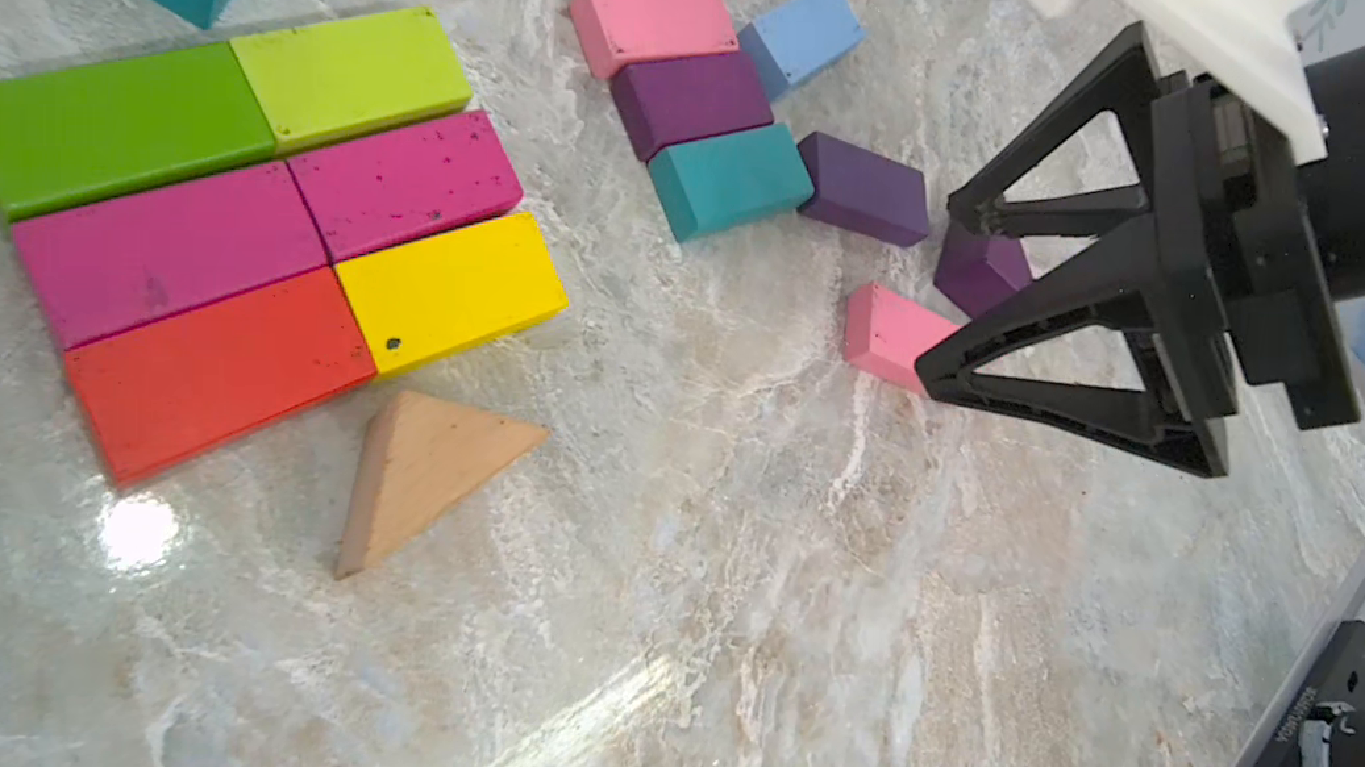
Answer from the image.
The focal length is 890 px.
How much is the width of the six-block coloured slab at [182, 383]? That'd be about 1.2 inches.
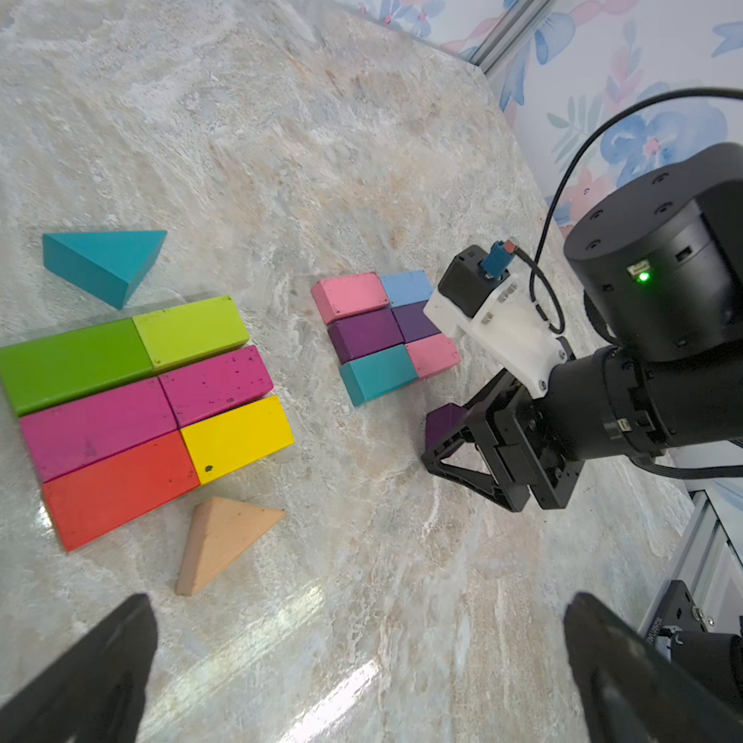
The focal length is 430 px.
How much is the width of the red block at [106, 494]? That'd be about 1.1 inches.
